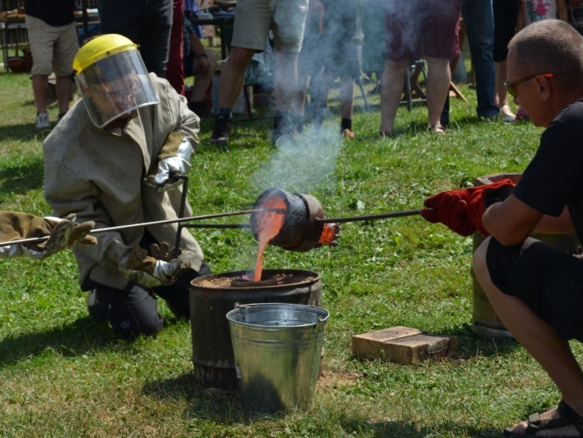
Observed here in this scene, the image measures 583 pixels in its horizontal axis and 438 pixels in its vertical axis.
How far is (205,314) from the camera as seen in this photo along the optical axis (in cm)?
658

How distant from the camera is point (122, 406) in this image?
637 cm

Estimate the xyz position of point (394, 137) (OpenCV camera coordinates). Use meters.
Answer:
(0.89, -0.71, 13.43)

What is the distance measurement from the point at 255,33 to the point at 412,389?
6666 millimetres

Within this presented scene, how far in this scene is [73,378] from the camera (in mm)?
7045

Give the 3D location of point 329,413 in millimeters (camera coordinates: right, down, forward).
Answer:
(143, 737, 5870)

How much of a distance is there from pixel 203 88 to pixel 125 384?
11.2 meters

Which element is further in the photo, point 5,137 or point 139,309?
point 5,137

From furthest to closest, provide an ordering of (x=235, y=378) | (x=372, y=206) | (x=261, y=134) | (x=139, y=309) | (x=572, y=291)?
(x=261, y=134) > (x=372, y=206) > (x=139, y=309) > (x=235, y=378) > (x=572, y=291)

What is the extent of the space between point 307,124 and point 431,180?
14.0 feet

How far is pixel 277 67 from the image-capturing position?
13.5 meters

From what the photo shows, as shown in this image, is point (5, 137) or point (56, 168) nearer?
point (56, 168)

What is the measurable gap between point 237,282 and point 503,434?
72.3 inches

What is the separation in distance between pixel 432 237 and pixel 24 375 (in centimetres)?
370

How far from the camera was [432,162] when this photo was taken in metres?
11.8

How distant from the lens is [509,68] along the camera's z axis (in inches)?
221

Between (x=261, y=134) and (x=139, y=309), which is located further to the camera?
(x=261, y=134)

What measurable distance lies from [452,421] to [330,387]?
105cm

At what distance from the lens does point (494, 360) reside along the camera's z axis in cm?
696

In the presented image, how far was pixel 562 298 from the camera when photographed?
5052 millimetres

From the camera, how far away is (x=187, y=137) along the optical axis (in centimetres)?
823

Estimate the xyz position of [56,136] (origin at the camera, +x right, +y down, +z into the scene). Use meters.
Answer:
(-1.17, -0.41, 7.68)

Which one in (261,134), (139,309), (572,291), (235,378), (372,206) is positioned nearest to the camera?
(572,291)
